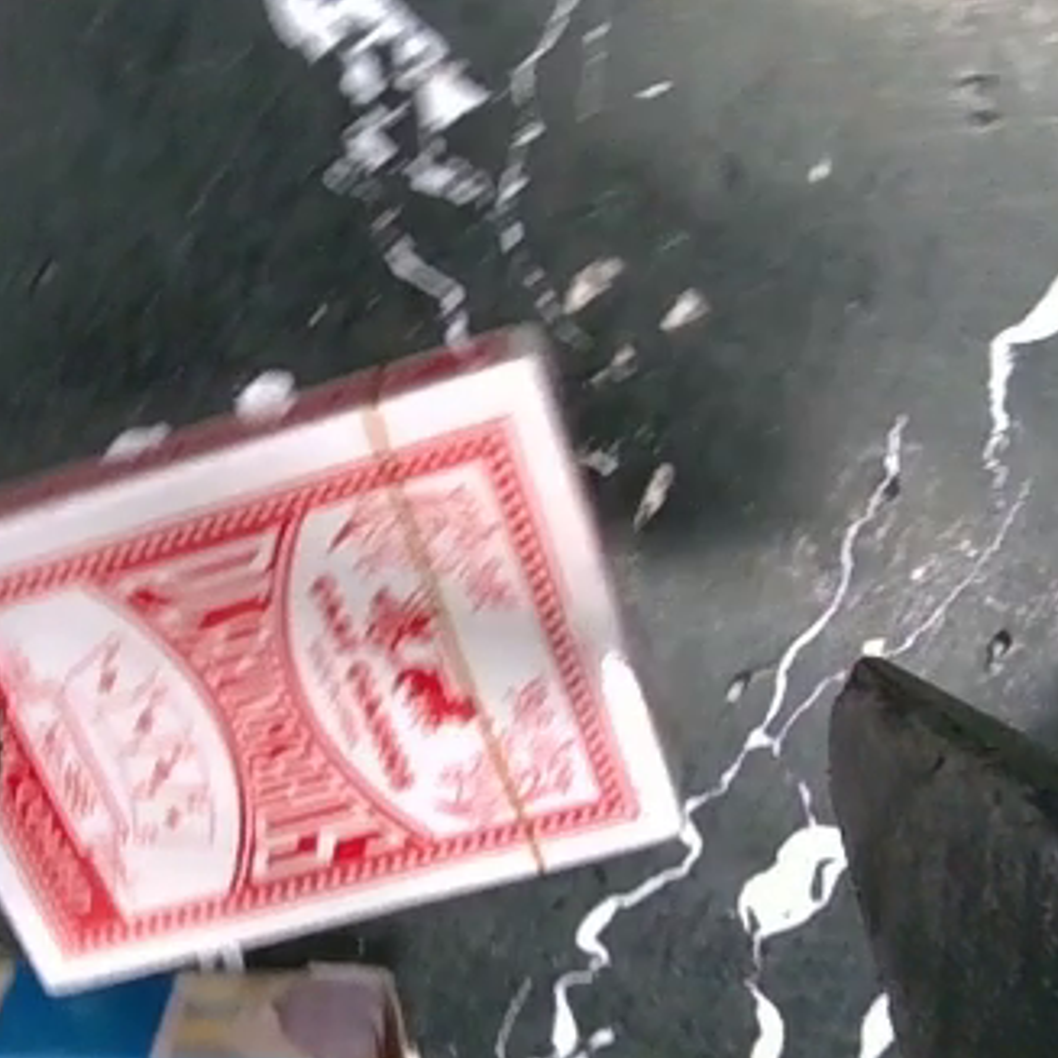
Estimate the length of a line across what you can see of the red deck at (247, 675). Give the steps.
True span ≈ 6.8 cm
Edge pixels: (175, 435), (323, 927)
Span in the image = √((323 − 175)² + (927 − 435)²) = 514 px
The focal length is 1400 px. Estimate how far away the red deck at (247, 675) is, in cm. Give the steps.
Depth = focal length × true span / span in the image = 1400 × 6.8 / 514 = 18.5 cm
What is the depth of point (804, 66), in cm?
15.8
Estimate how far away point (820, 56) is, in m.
0.157
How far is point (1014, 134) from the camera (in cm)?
15.9
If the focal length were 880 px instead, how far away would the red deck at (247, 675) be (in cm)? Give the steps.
Depth = focal length × true span / span in the image = 880 × 6.8 / 514 = 11.6 cm
